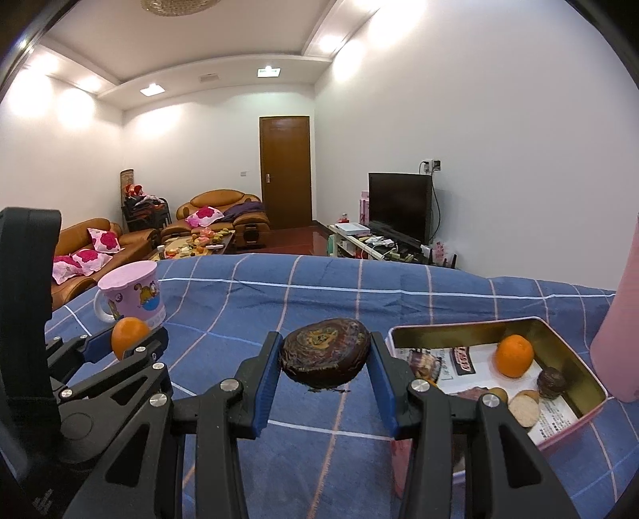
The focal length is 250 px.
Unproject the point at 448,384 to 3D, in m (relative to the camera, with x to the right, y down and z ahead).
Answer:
(0.121, 0.105, 0.197)

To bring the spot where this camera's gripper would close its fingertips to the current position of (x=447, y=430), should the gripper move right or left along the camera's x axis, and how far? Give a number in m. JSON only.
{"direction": "right", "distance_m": 0.034}

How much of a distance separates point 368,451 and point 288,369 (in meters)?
0.114

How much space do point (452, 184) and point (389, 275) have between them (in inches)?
53.57

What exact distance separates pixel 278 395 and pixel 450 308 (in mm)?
215

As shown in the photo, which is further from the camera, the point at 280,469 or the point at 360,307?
the point at 360,307

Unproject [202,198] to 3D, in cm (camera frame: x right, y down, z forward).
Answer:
(-189.8, -121.8, 343.1)

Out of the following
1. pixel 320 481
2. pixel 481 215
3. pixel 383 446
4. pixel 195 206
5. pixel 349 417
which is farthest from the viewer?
pixel 195 206

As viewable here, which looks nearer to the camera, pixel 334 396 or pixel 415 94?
pixel 334 396

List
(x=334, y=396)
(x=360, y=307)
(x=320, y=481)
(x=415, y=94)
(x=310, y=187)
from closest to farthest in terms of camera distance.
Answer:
(x=320, y=481) → (x=334, y=396) → (x=360, y=307) → (x=415, y=94) → (x=310, y=187)

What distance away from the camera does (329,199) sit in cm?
361.7

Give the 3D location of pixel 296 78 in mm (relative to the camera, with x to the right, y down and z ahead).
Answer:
(-443, -3425, 3247)

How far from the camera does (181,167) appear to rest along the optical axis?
3.411 metres

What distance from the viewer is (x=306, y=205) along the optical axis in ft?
14.336

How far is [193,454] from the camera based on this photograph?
5.11 inches

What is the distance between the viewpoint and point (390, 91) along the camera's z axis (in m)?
1.652

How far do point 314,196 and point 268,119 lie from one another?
5.531 feet

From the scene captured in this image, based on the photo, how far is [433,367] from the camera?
0.181 m

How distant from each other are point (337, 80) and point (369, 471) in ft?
12.433

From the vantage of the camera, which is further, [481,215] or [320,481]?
[481,215]

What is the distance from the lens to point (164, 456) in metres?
0.042

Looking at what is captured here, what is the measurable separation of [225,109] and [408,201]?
12.247 ft

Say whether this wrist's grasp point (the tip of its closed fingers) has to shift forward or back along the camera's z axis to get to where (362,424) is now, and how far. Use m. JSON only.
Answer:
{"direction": "forward", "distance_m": 0.040}

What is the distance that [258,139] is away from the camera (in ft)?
12.080

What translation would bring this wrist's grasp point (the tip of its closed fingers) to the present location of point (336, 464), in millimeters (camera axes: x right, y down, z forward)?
(9, 98, 6)

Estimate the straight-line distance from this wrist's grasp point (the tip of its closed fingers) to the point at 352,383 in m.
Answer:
0.110

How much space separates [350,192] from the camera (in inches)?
111.89
